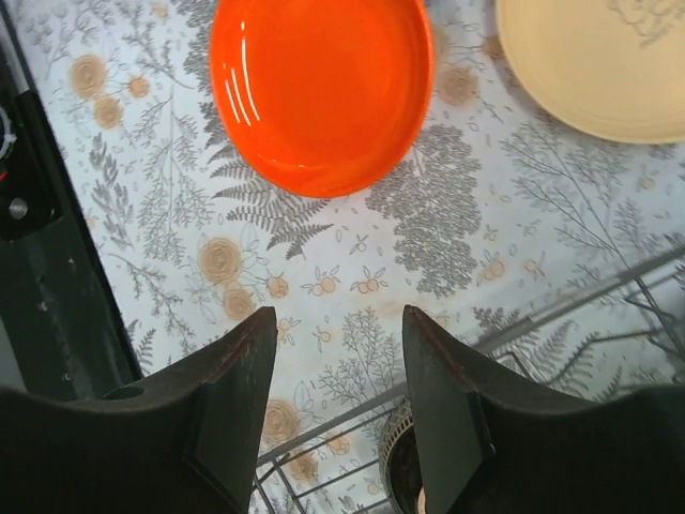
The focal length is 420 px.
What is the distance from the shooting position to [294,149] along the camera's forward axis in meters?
0.27

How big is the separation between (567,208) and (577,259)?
0.04 metres

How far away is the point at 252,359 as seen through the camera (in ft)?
0.36

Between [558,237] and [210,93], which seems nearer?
[558,237]

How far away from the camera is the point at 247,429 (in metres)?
0.10

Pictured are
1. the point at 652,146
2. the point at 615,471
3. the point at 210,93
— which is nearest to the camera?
the point at 615,471

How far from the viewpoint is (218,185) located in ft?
1.19

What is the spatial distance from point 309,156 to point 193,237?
0.527 ft

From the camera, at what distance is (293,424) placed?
0.36 meters

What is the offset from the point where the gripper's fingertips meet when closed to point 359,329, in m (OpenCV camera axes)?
(0.014, 0.036, 0.193)

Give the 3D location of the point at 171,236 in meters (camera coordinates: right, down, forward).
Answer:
(-0.153, -0.023, 0.374)

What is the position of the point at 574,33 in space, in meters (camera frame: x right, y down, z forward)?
(0.164, -0.162, 0.295)

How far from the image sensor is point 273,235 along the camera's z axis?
0.35 metres

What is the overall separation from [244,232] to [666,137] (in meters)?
0.32

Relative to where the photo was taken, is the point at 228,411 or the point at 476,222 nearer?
the point at 228,411

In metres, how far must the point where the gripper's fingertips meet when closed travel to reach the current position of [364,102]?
0.14

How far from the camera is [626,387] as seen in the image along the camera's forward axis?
0.30m

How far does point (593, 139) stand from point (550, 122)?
0.03 meters

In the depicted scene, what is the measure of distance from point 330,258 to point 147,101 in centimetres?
21.9

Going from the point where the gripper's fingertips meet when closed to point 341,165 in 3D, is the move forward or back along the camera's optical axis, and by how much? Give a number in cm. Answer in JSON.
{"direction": "forward", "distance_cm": 10.4}

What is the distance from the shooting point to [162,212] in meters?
0.38

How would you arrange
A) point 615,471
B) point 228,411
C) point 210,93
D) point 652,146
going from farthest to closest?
point 210,93 → point 652,146 → point 228,411 → point 615,471

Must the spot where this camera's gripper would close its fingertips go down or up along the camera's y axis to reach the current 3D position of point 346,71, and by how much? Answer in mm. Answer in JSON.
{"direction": "up", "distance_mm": 129}

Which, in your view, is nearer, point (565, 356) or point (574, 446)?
point (574, 446)

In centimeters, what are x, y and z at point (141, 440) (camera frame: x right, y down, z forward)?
(-2.5, 2.2, 5.1)

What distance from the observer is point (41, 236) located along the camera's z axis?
0.40 meters

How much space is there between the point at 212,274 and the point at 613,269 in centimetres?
31.7
